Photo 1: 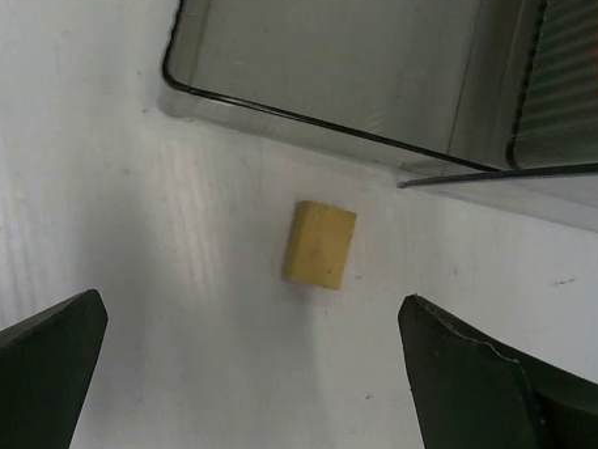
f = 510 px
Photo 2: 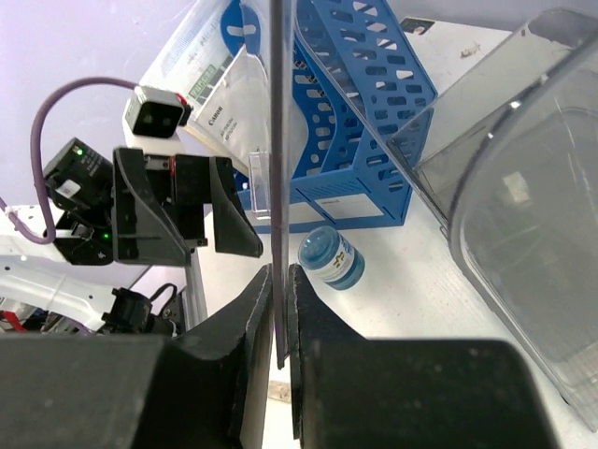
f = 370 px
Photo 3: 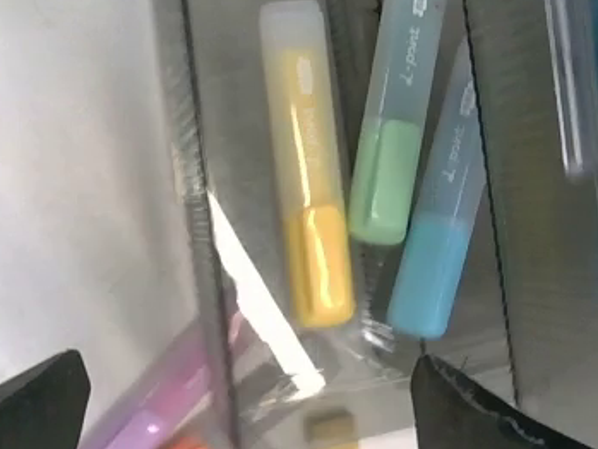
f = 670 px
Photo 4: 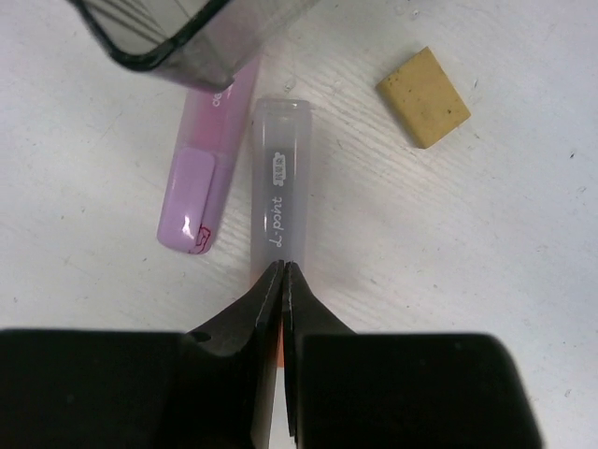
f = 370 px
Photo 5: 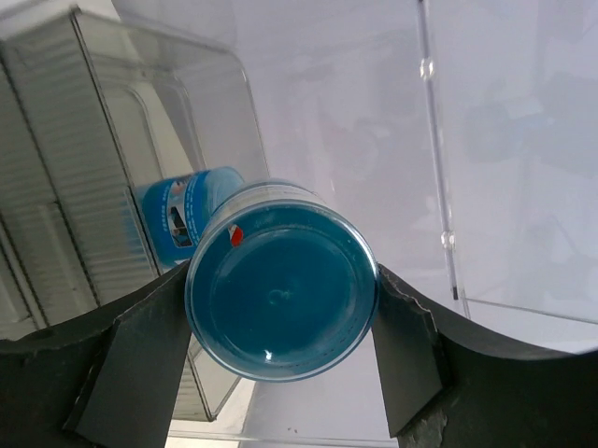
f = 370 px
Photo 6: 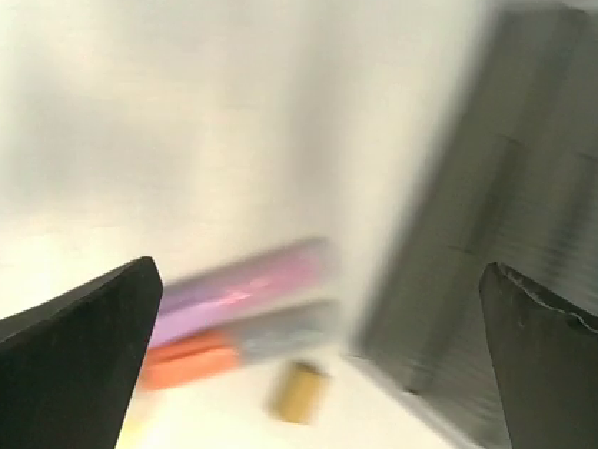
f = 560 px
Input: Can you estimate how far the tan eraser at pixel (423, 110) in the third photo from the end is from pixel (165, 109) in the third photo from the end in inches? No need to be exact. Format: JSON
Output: {"value_in": 4}
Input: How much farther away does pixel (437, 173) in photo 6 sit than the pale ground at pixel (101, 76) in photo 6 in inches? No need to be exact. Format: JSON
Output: {"value_in": 4}
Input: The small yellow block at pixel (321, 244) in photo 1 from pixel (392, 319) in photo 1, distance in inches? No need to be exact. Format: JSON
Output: {"value_in": 2}
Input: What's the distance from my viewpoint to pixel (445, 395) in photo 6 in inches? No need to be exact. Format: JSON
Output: {"value_in": 13}
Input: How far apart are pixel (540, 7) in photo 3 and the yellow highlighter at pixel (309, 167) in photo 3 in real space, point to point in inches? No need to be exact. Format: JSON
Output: {"value_in": 4}
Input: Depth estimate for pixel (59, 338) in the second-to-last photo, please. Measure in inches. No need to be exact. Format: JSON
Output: {"value_in": 3}
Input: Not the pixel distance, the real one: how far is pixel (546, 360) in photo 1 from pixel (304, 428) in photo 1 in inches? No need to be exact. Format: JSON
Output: {"value_in": 5}
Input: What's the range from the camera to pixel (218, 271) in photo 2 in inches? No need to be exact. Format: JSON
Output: {"value_in": 29}
